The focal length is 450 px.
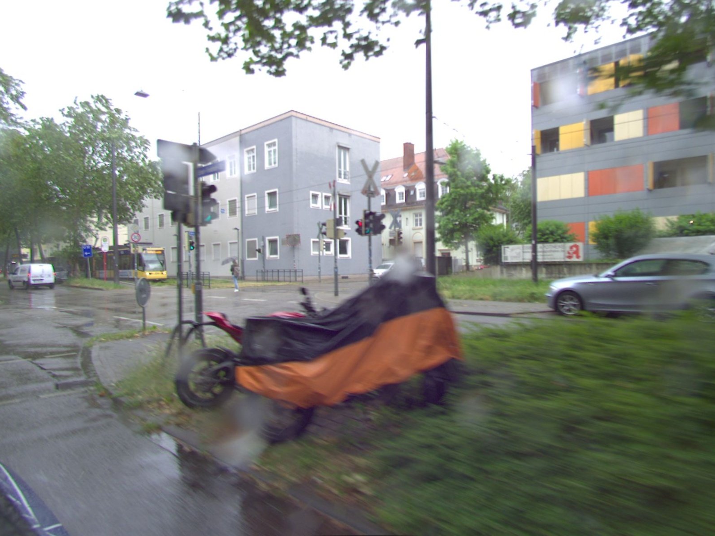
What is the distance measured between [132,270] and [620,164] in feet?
118

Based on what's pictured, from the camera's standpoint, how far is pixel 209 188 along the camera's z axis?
44.0 m

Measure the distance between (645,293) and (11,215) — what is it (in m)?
58.8

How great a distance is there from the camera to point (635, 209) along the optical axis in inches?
908

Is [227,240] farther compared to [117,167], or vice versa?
[227,240]

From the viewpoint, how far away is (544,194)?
26184 mm

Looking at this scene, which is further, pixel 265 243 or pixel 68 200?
pixel 68 200

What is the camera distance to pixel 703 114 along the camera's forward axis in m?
3.36

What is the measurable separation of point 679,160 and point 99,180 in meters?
40.0

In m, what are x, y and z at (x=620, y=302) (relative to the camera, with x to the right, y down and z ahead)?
(5.85, 0.74, 9.74)

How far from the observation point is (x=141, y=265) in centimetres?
3665

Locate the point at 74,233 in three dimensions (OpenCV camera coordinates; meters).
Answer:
(-22.09, -2.61, 35.47)

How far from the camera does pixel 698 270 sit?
8.81 meters

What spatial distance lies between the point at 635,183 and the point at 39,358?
25.8 m

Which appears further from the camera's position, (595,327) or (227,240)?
(227,240)

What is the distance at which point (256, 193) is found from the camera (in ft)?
126

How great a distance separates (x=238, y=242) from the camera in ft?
133

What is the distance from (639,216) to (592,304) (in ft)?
43.4

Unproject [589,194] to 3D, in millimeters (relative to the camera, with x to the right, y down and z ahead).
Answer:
(12977, -4025, 24525)

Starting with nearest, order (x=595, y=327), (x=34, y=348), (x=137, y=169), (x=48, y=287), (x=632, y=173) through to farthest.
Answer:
(x=34, y=348) → (x=595, y=327) → (x=632, y=173) → (x=48, y=287) → (x=137, y=169)

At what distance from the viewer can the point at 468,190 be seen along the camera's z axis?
2549cm

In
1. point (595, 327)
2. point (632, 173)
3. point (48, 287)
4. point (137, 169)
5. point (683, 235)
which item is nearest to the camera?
point (595, 327)

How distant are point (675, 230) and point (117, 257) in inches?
1378
